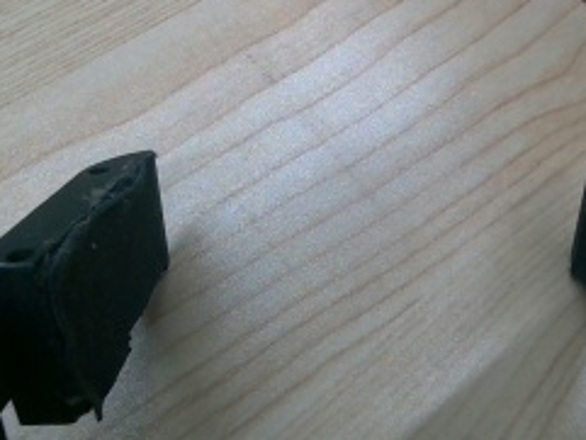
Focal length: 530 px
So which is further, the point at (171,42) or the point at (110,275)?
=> point at (171,42)
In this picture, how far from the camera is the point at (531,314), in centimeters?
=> 9.4
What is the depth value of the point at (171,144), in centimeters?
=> 11.2
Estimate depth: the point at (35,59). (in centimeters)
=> 12.3
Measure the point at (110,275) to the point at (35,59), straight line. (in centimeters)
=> 7.2
